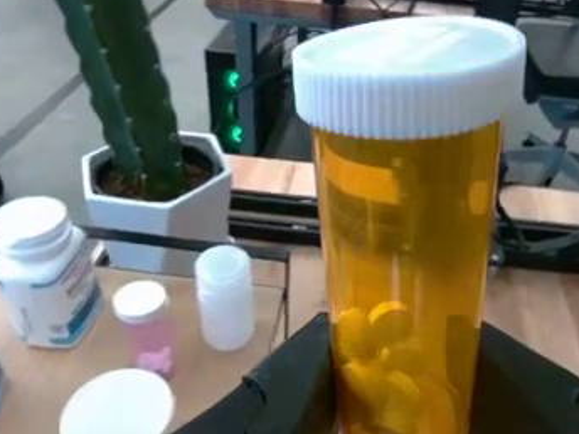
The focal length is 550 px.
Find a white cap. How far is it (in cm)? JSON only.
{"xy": [406, 78], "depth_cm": 6.3}
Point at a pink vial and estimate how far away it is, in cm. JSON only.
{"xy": [140, 300], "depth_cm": 29.4}
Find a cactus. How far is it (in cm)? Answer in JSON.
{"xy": [106, 21], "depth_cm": 42.1}
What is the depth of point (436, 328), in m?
0.080
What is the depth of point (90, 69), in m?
0.451
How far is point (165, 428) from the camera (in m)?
0.230
